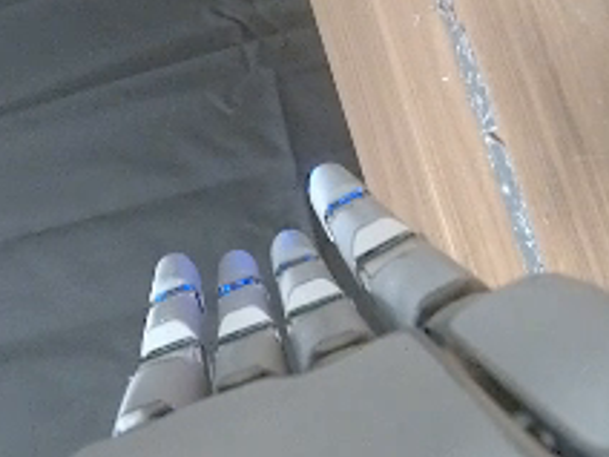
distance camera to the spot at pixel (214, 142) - 567 mm
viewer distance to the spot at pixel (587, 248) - 248 mm
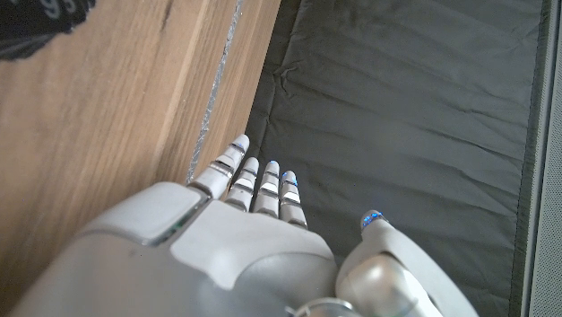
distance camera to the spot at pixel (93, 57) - 108 mm
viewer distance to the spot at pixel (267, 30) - 512 mm
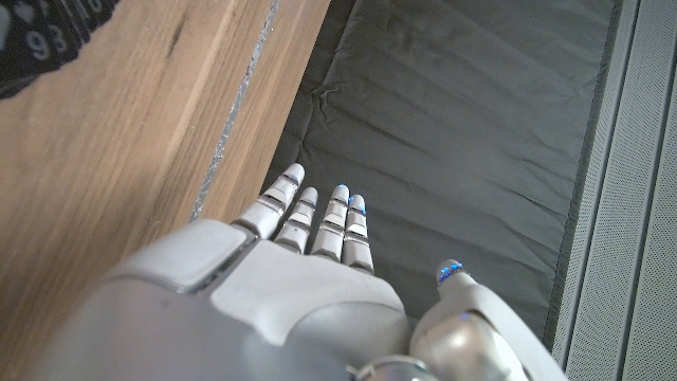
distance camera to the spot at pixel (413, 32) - 636 mm
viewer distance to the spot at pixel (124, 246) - 183 mm
